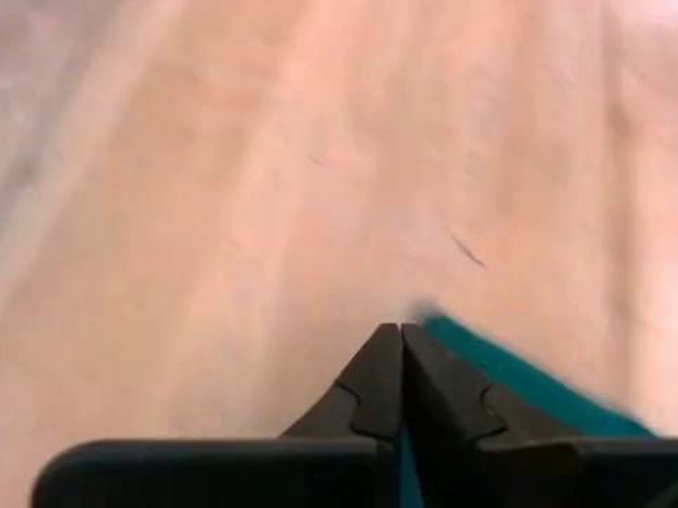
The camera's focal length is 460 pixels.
> In terms of distance from the camera, does the spot at pixel (391, 390) exceed the spot at pixel (664, 322)? (yes/no)
no
> distance from the spot at pixel (664, 322) to the spot at pixel (317, 206)? (Unit: centimeters) A rough figure will do. Spell it out.
thirteen centimetres
> What depth does the camera see the spot at pixel (317, 206) at? (Unit: centimeters) A rough figure will do. Spell it out.
sixteen centimetres
> Looking at this photo, what's the depth of the spot at pixel (286, 242)? (Unit: centimeters) A rough figure will do. Spell it out.
fifteen centimetres
